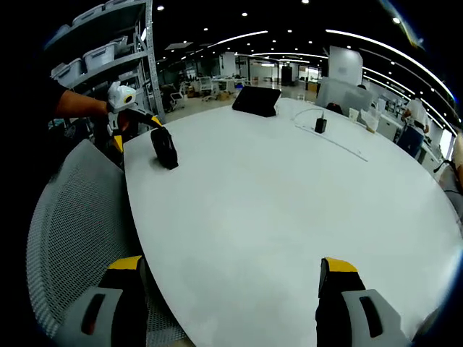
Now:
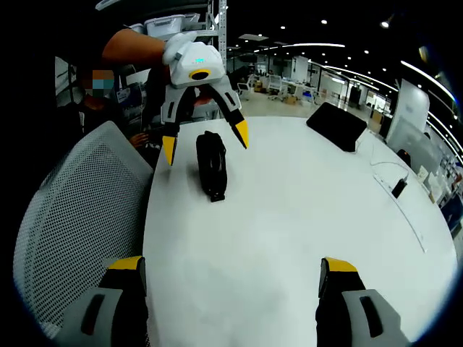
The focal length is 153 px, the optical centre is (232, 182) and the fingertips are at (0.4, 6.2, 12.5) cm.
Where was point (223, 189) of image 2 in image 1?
[175, 159]
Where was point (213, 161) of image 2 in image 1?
[164, 142]
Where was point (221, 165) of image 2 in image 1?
[170, 144]
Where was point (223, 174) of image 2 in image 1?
[174, 151]
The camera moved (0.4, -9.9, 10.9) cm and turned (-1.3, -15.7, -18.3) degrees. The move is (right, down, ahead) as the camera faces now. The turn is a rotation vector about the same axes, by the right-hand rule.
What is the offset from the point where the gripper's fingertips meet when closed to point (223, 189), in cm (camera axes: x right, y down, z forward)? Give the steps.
Match in image 1: (175, 159)
Lens distortion: too large to triangulate
Depth: about 25.3 cm
Right of the camera = (x - centre x) * depth / focal length = (223 - 232) * 25.3 / 153 = -1.5 cm
Down from the camera = (y - centre y) * depth / focal length = (189 - 182) * 25.3 / 153 = 1.2 cm
From the fingertips = (right, down, depth) - fingertips = (-1.5, 1.2, 25.3) - (0.4, 6.2, 12.5) = (-1.9, -5.0, 12.8) cm
Would closing now pinch that exact spot? no
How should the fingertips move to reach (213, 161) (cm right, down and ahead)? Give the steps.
Match in image 1: (164, 142)
Lens distortion: too large to triangulate
Depth: about 24.7 cm
Right of the camera: about -3.3 cm
Down from the camera: about -3.5 cm
From the fingertips = (right, down, depth) - fingertips = (-3.3, -3.5, 24.7) - (0.4, 6.2, 12.5) = (-3.7, -9.7, 12.2) cm
Would closing now pinch that exact spot? no
